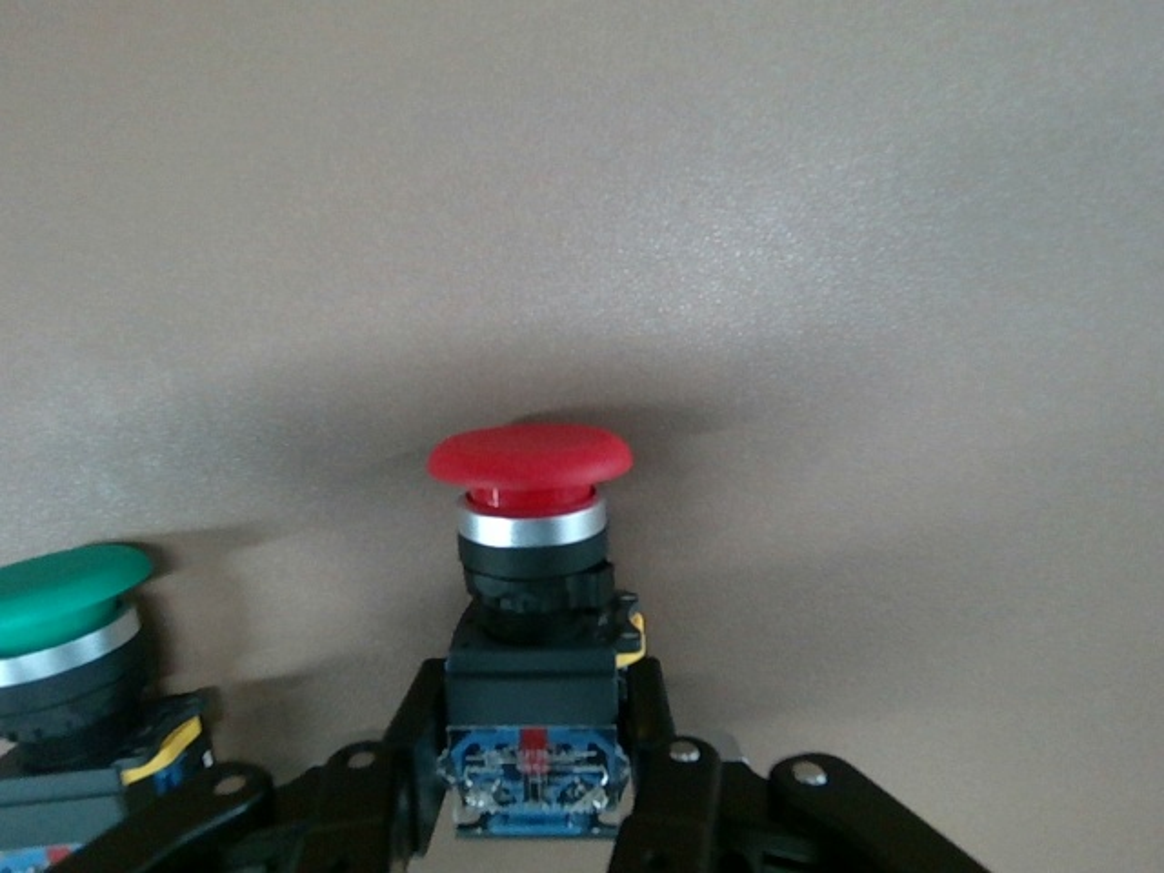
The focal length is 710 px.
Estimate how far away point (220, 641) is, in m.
0.167
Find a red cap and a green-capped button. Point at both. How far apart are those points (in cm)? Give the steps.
Red cap: at (519, 471), depth ≈ 13.3 cm
Green-capped button: at (59, 595), depth ≈ 14.5 cm
Difference in the image plane ≈ 10.1 cm
Depth difference = 14.5 - 13.3 = 1.2 cm
Straight-line distance = √(difference in the image plane² + depth difference²) = √(10.1² + 1.2²) = 10.2 cm
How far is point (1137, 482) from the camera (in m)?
0.152
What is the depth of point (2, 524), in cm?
16.5
